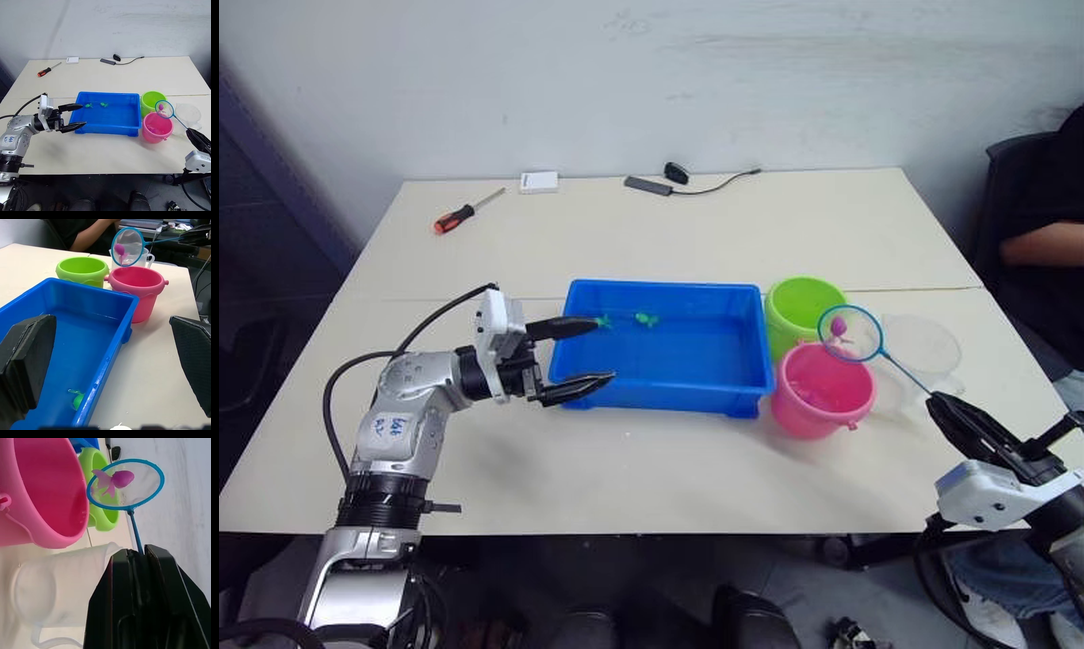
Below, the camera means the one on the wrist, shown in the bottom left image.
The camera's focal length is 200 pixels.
What's the depth of the surface at (46, 588) in this frame (cm)? Just the number.
19.6

Estimate how far the pink fish at (113, 479) lies from the surface at (46, 588) in the physical scene. Report lengths in cm. Just the number.
12.4

Range to the pink fish at (113, 479) (cm)? Just the number.
19.7

distance camera the surface at (175, 511)
Report lengths in cm. Just the number.
70.6

How far does the surface at (114, 467) sit from the surface at (109, 451) (cm)? Just the number.
49.7

Distance of the surface at (109, 451) from the lens (cm)? Just the number.
64.8

Of the surface at (193, 452) and the surface at (114, 467), which has the smaller depth?
surface at (114, 467)

